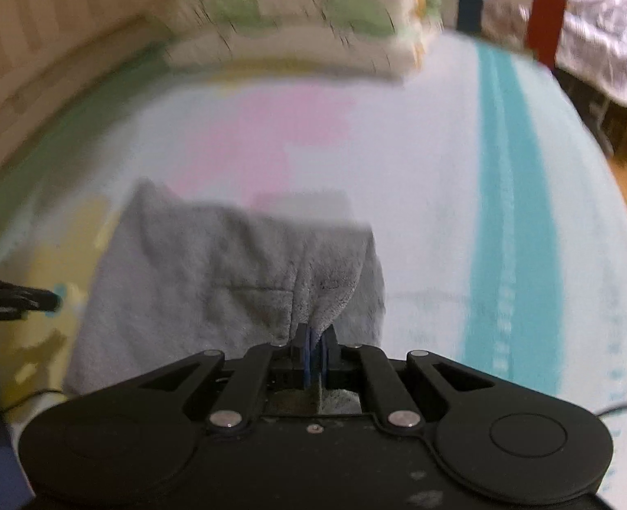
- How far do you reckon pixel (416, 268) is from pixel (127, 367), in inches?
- 10.0 in.
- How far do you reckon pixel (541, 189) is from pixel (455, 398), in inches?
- 15.9 in.
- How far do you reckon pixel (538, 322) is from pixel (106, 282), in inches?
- 15.1 in.
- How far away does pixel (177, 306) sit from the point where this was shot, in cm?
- 19.9 cm.
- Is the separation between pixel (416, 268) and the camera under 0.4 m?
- Yes.
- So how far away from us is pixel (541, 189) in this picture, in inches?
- 12.9 in.
